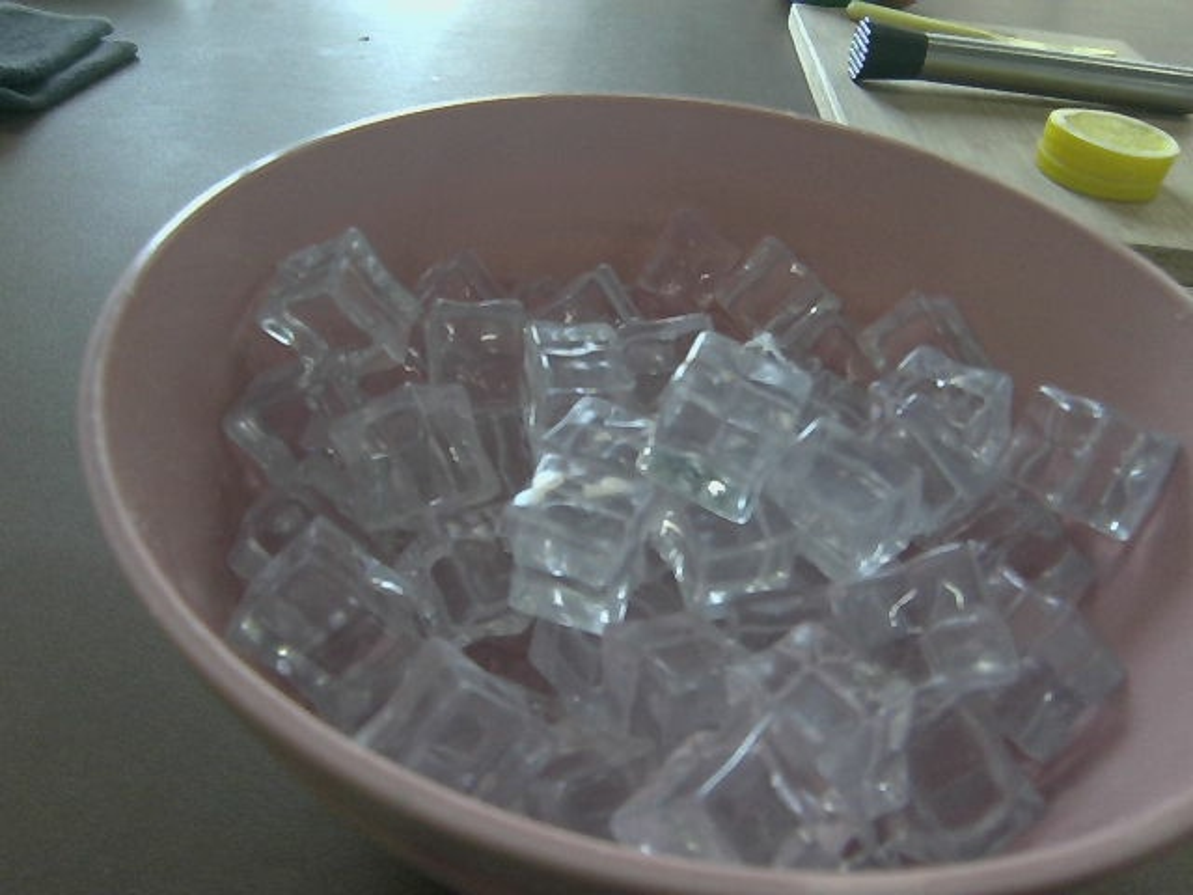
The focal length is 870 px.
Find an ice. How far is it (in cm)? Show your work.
Location: (1087, 457)
Edge pixels: (1062, 511), (1113, 409)
Size in the image = √((1113 − 1062)² + (511 − 409)²) = 114 px
Actual size ≈ 2.5 cm
Depth = focal length × actual size / size in the image = 870 × 2.5 / 114 = 19.1 cm
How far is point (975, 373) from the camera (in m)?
0.192
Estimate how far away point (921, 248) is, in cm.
22.0
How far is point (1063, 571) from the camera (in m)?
0.171
